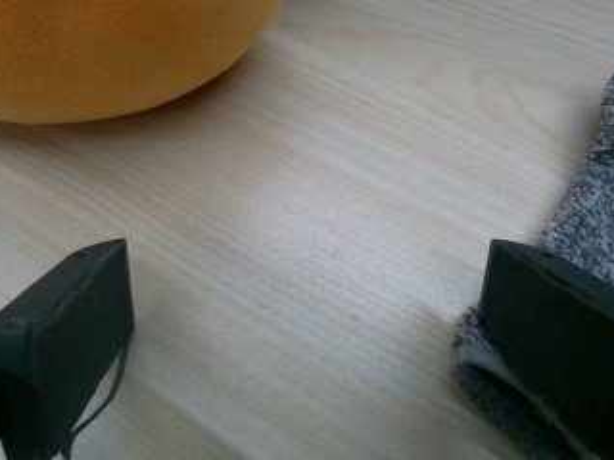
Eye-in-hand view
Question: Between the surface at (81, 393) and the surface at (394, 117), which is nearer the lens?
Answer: the surface at (81, 393)

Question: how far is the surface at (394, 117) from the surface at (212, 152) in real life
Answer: 6.3 cm

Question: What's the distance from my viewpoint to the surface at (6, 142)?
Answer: 12.1 cm

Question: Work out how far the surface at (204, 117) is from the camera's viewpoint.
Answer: 13.5 cm

